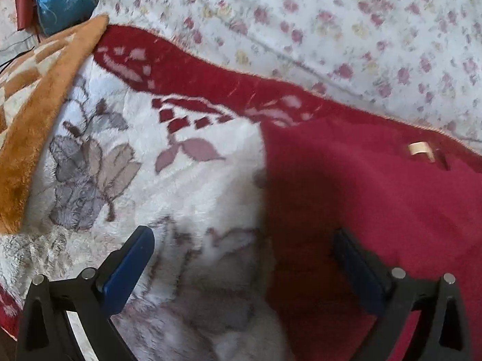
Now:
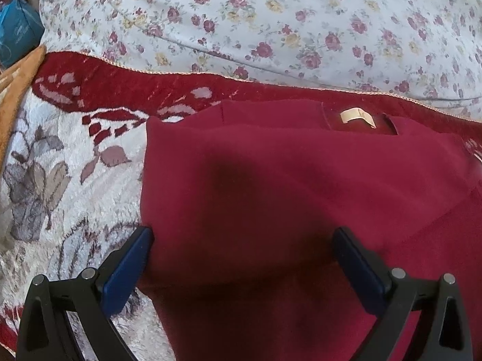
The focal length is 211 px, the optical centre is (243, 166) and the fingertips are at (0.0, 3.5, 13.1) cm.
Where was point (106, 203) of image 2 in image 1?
[201, 202]
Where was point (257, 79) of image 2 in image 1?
[333, 97]
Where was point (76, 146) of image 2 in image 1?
[144, 129]
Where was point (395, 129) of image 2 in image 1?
[448, 166]
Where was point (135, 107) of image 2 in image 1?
[215, 101]
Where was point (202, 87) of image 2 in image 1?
[290, 96]
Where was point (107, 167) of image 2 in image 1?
[194, 160]
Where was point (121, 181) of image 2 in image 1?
[219, 180]
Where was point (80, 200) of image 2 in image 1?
[160, 193]
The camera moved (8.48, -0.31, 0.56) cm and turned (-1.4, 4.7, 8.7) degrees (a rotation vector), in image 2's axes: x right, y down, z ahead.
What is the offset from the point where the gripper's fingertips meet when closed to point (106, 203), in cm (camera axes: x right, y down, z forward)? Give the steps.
Match in image 1: (201, 202)
Lens distortion: too large to triangulate
Estimated depth ≈ 16.7 cm
Right of the camera ≈ -13.0 cm
Down from the camera ≈ 3.5 cm
From the fingertips = (right, down, depth) − fingertips = (-13.0, 3.5, 16.7) − (0.0, 3.5, 13.1) = (-13.0, 0.0, 3.6) cm
Would closing now pinch that exact spot? no
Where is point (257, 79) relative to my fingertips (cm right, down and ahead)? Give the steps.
Match in image 1: (333, 97)
Lens distortion: too large to triangulate
Estimated depth ≈ 32.5 cm
Right of the camera ≈ 2.4 cm
Down from the camera ≈ -14.3 cm
From the fingertips = (right, down, depth) − fingertips = (2.4, -14.3, 32.5) − (0.0, 3.5, 13.1) = (2.4, -17.8, 19.4) cm
Would closing now pinch that exact spot? no
